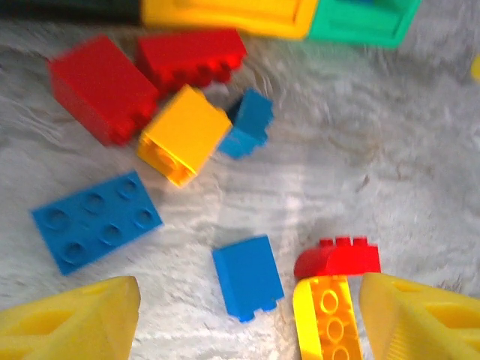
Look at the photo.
To get the orange lego at [327, 331] over to the blue lego at [82, 226], would it have to go right or left in the image?
(A) right
(B) left
Answer: B
If the robot picked up the long red lego at [99, 85], which horizontal direction would it need to carry it to reach the orange lego at [327, 331]?
(A) right
(B) left
Answer: A
With a forward move of 20 millimeters, do the fingertips end up short of where they'd be level with the orange lego at [327, 331]?
(A) Yes
(B) No
Answer: A
